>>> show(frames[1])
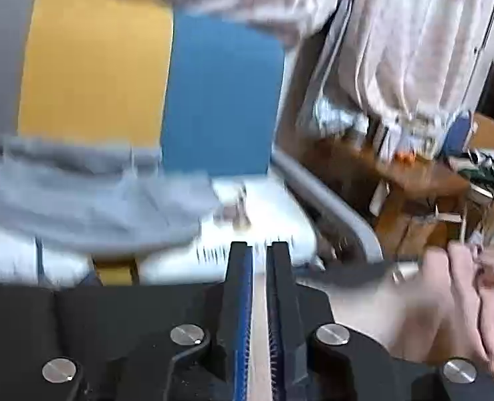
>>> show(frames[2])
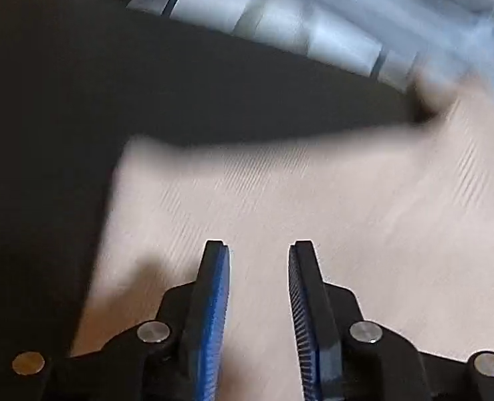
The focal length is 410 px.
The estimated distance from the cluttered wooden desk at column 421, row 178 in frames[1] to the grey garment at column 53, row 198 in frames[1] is 127.2 centimeters.
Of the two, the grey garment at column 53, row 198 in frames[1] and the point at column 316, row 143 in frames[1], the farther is the point at column 316, row 143 in frames[1].
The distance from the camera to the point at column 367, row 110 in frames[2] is 29.4 centimeters.
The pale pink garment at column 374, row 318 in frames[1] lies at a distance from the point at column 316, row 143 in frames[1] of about 105.7 centimeters.
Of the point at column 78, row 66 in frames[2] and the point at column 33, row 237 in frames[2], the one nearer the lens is the point at column 33, row 237 in frames[2].
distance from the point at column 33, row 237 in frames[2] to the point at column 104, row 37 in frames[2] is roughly 18.3 centimeters
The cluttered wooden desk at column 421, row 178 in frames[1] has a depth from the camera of 147.8 centimeters.
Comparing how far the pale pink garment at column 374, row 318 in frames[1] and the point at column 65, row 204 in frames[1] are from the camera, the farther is the point at column 65, row 204 in frames[1].
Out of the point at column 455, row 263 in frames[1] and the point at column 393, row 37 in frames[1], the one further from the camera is the point at column 393, row 37 in frames[1].
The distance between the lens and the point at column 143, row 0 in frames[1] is 103.4 centimeters.
